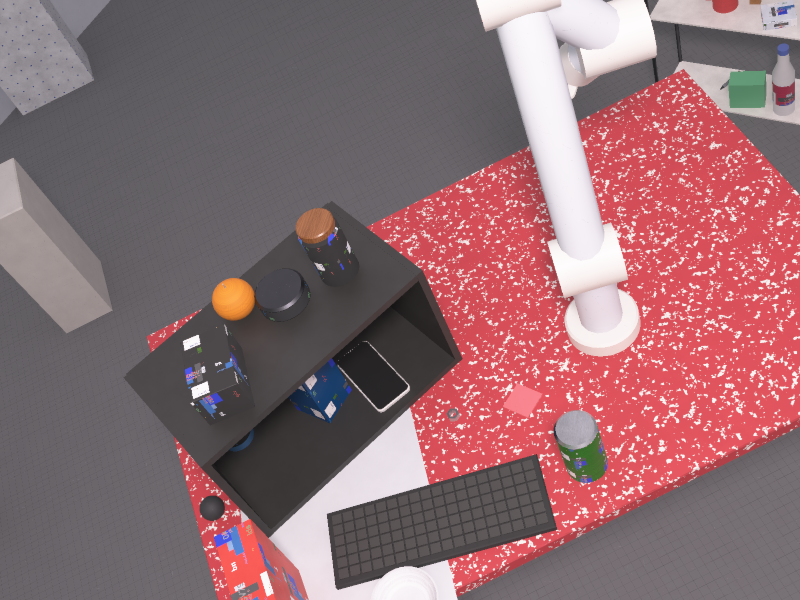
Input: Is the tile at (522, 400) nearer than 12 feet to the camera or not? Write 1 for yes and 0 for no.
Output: 1
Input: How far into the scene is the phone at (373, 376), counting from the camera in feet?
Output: 6.2
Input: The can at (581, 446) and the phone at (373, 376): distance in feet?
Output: 1.5
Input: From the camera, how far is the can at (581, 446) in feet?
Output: 5.2
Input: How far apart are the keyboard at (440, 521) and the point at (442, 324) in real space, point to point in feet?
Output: 1.1
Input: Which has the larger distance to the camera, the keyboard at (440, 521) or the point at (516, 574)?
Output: point at (516, 574)
